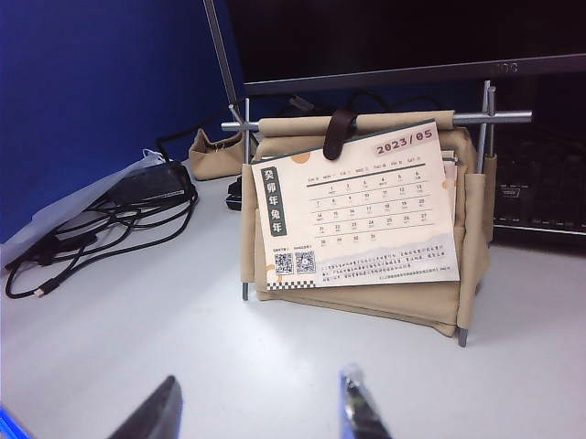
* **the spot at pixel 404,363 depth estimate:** 29.1 cm.
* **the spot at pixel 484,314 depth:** 31.8 cm.
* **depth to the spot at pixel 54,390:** 32.6 cm.
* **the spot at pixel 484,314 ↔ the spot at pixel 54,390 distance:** 33.8 cm.
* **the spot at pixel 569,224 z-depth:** 34.9 cm.
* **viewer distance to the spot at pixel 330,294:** 34.7 cm.
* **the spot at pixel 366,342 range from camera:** 31.3 cm.
